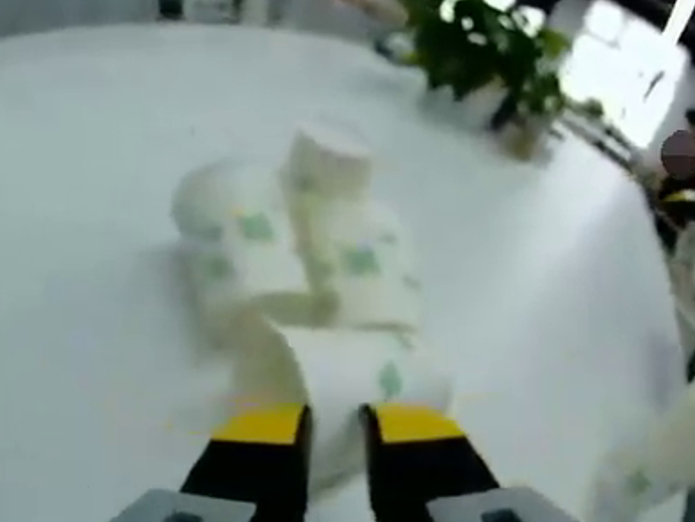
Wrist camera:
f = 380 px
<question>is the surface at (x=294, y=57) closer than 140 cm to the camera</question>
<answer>Yes.</answer>
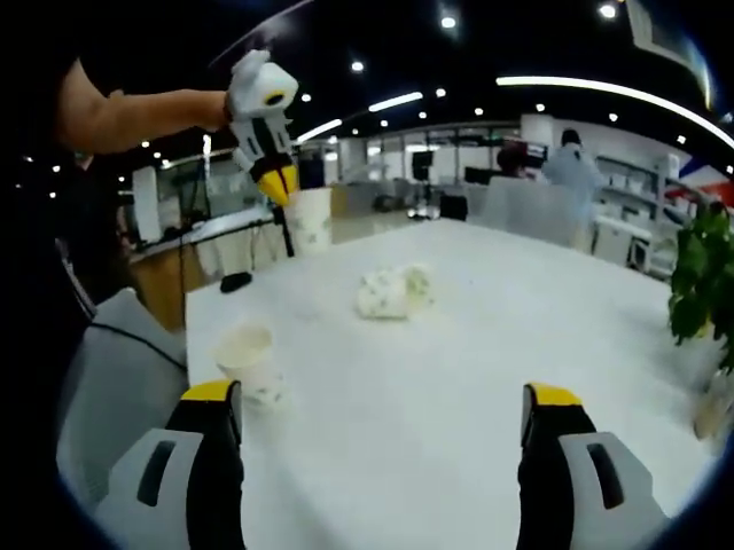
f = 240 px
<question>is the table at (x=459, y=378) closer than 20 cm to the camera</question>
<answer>No.</answer>
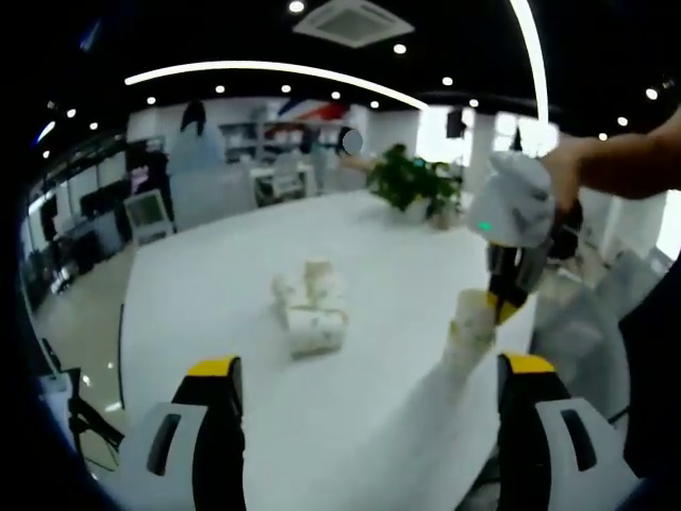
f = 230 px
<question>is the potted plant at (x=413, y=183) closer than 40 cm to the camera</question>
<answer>No.</answer>
